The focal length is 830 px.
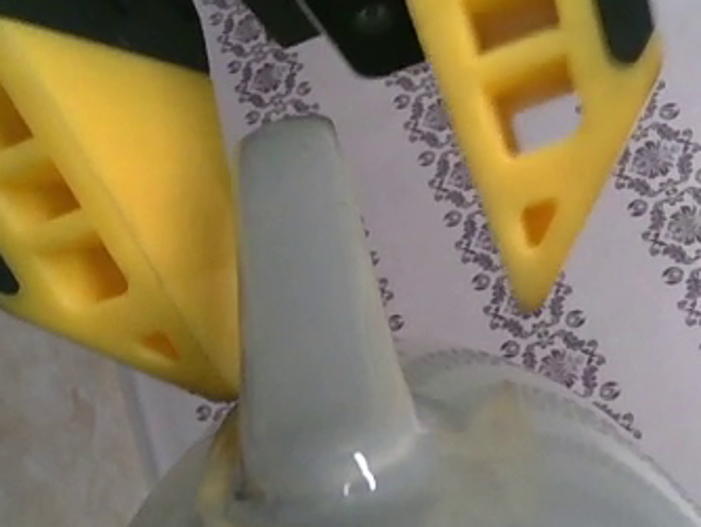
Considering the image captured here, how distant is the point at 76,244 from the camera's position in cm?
11.8

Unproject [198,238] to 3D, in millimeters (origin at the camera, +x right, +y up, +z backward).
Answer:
(-23, 4, -130)

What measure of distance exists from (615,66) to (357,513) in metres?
0.061

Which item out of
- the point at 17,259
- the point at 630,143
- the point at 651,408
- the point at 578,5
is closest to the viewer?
the point at 578,5

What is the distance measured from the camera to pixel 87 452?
628 millimetres

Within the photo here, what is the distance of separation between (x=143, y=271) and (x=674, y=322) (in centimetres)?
55.6

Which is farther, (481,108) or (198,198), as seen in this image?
(198,198)

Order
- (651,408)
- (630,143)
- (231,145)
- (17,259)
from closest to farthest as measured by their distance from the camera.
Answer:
(17,259) → (651,408) → (630,143) → (231,145)

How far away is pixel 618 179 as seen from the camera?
2.094 ft

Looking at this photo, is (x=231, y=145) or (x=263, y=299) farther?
(x=231, y=145)

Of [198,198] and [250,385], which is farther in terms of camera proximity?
[198,198]

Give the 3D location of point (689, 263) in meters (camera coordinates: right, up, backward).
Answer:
(0.255, 0.000, -0.605)

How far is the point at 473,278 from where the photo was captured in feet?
2.181

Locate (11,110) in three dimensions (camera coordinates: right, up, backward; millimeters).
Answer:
(-47, 21, -119)

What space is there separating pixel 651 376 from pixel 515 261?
539 millimetres

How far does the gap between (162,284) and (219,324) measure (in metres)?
0.014

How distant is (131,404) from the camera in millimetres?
720

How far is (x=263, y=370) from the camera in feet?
0.235

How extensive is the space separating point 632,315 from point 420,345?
0.551 ft

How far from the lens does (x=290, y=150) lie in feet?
0.306

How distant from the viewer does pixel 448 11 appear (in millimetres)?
93

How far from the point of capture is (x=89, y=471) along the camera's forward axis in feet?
2.040

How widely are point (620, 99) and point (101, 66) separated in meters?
0.073
